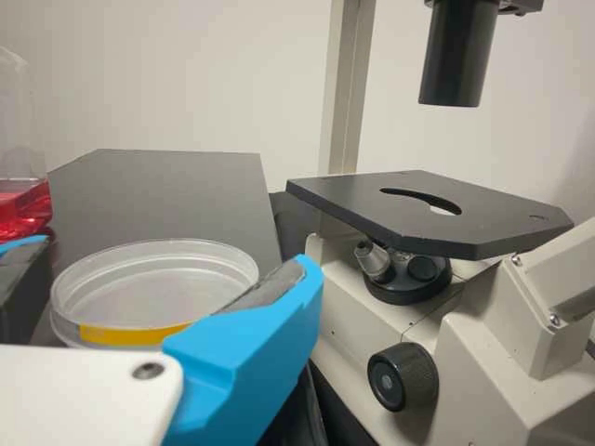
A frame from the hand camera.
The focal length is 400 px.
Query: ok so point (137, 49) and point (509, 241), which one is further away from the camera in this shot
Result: point (137, 49)
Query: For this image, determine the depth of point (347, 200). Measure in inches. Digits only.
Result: 13.0
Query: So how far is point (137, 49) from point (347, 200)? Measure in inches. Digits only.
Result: 29.8
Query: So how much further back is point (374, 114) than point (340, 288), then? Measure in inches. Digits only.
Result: 18.0
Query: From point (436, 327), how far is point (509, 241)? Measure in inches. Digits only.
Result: 3.5
